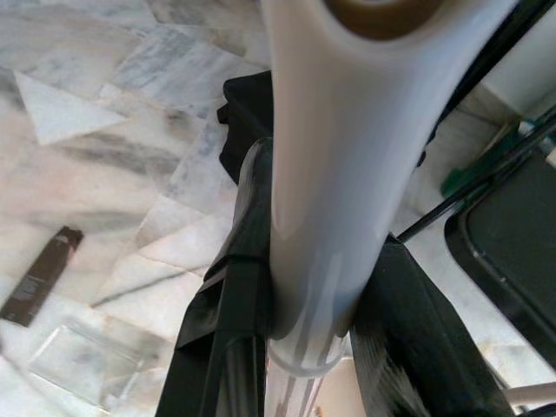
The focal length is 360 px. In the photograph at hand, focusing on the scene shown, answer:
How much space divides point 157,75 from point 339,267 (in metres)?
1.076

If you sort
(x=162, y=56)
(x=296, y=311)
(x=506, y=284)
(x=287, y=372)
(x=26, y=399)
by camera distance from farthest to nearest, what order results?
(x=162, y=56) → (x=26, y=399) → (x=506, y=284) → (x=287, y=372) → (x=296, y=311)

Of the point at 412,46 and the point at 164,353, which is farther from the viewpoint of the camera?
the point at 164,353

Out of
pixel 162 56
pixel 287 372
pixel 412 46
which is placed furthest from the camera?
pixel 162 56

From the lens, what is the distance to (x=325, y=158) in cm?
6.1

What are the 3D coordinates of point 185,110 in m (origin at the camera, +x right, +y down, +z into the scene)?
(-0.264, -0.264, 0.967)

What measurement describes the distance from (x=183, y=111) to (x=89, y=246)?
43.3 cm

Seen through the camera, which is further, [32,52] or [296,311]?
[32,52]

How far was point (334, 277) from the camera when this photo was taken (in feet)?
0.214

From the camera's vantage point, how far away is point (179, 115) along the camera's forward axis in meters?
0.955

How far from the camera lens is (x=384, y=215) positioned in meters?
0.063

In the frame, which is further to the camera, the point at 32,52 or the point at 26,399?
the point at 32,52

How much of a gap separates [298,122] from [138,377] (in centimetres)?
72.0

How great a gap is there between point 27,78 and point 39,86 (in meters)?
0.036

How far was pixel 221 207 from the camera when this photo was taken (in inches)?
33.97

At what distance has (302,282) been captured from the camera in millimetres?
68

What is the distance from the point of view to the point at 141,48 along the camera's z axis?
1.032 meters

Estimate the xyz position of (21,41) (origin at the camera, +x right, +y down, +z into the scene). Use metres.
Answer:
(-0.682, -0.434, 0.925)

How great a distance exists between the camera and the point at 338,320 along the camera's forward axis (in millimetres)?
76

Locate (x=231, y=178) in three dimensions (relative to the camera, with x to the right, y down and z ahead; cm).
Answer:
(-12.8, -7.3, 90.3)

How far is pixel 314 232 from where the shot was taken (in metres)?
0.061

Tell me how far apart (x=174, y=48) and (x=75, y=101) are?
342mm

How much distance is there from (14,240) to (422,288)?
0.852m
